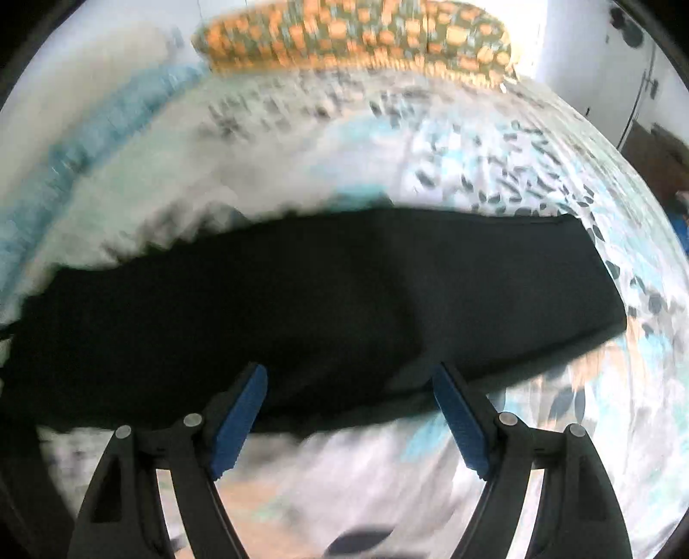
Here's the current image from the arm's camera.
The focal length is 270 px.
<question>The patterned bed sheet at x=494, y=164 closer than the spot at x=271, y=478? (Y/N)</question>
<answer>N</answer>
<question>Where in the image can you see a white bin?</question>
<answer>white bin not visible</answer>
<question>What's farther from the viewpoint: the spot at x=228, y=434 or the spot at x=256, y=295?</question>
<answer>the spot at x=256, y=295</answer>
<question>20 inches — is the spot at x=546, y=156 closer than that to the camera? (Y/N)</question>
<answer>Y</answer>
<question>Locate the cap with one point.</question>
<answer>not visible</answer>
